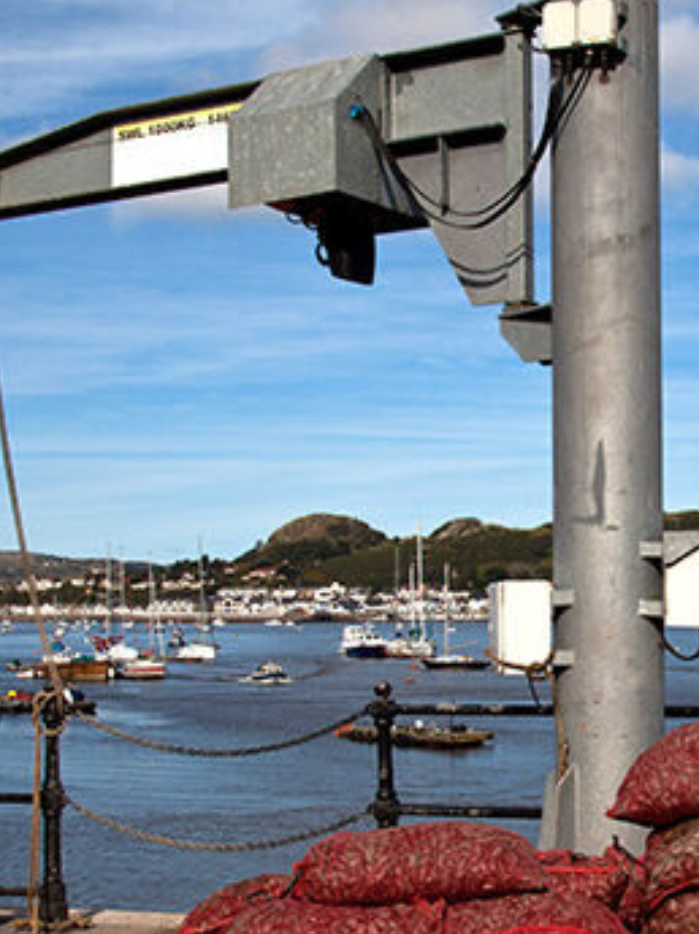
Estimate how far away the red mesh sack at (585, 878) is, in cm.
545.3
